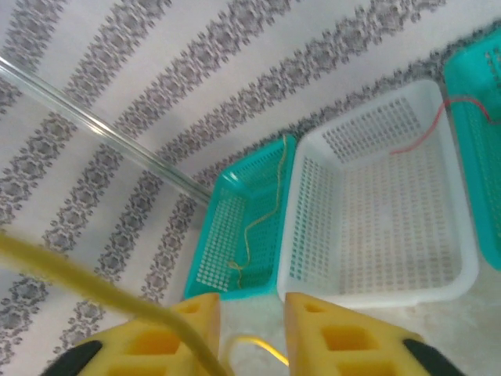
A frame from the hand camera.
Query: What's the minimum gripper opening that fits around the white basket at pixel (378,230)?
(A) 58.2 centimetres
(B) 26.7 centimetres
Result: (B)
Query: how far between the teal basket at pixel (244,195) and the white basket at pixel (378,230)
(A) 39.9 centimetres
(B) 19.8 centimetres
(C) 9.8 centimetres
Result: (A)
